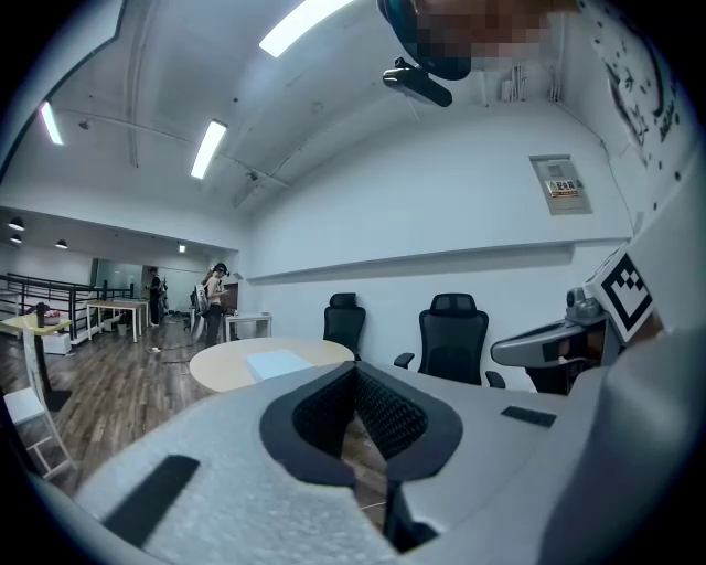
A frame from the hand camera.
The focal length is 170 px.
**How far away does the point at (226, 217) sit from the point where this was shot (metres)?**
3.17

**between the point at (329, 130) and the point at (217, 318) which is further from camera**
point at (217, 318)

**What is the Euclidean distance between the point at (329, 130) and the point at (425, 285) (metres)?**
2.13

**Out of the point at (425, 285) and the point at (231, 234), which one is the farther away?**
point at (231, 234)

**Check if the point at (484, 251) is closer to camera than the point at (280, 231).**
yes

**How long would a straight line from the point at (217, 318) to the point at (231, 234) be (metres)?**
2.10

